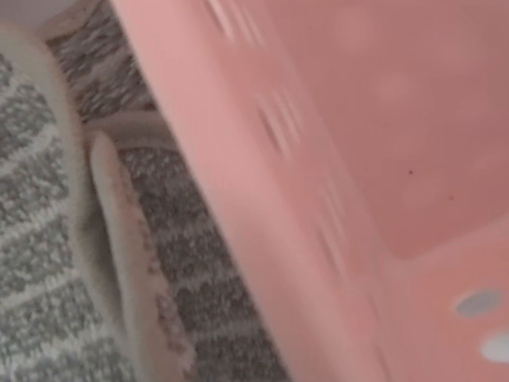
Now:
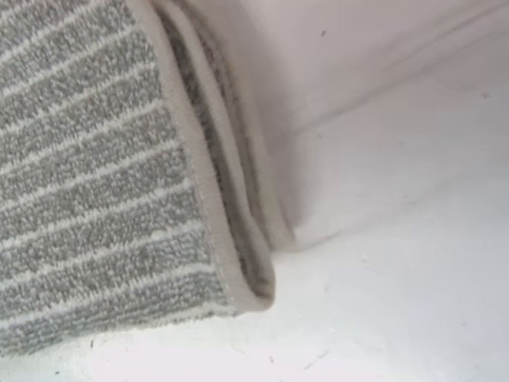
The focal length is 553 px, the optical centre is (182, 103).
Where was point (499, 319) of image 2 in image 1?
out of view
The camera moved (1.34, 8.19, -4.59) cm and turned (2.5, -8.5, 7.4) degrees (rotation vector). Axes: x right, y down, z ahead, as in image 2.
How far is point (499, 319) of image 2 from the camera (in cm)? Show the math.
Match in image 1: out of view, so can't triangulate
Depth by eye ≈ 15.4 cm
